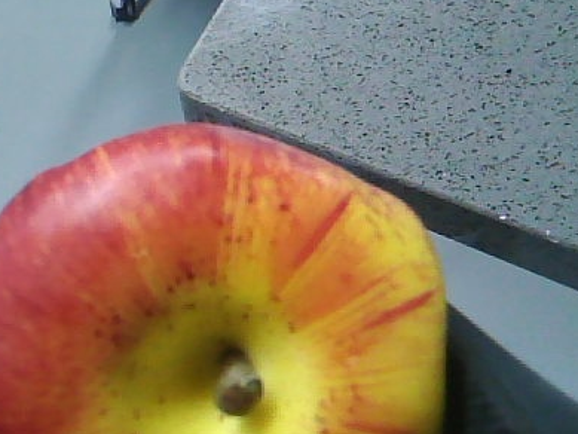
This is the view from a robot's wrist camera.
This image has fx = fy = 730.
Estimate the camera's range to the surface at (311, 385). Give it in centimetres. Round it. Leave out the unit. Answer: 9
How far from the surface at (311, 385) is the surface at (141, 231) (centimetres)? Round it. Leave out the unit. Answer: 3
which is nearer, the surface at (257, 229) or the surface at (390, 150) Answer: surface at (257, 229)
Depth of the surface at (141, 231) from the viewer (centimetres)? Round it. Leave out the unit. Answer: 9
